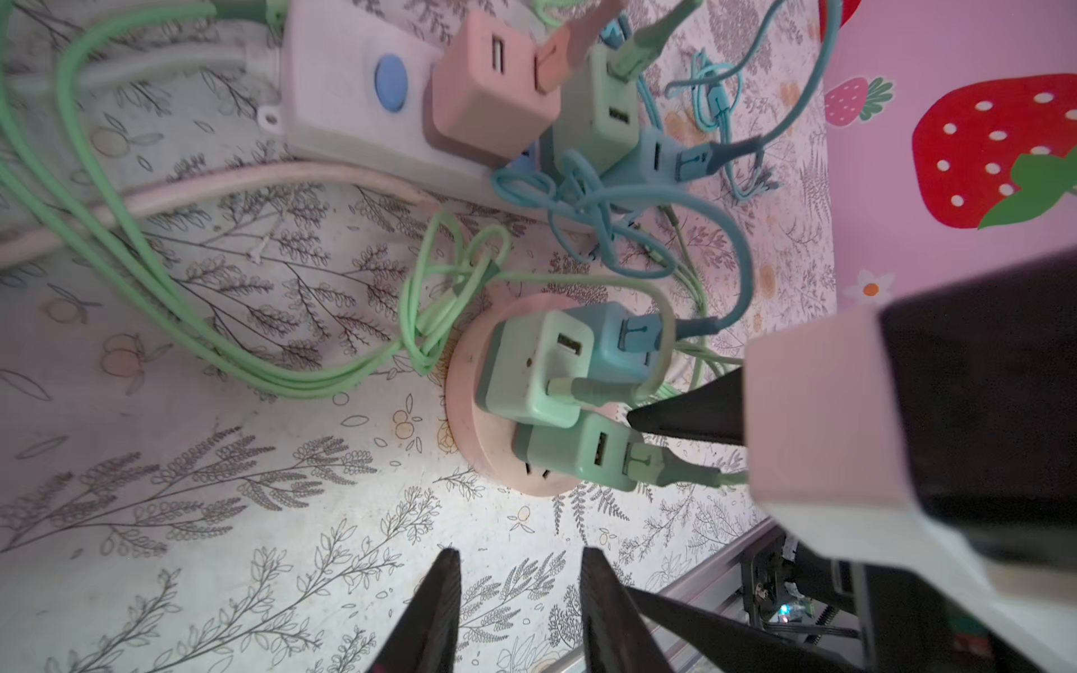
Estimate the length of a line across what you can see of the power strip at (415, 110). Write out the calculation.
True size: about 5.6 cm
Endpoints: (398, 176), (433, 46)
Size in the image = sqrt((433 - 398)^2 + (176 - 46)^2) = 135 px
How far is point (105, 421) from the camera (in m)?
0.124
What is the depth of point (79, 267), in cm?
12.2
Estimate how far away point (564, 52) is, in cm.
12.6
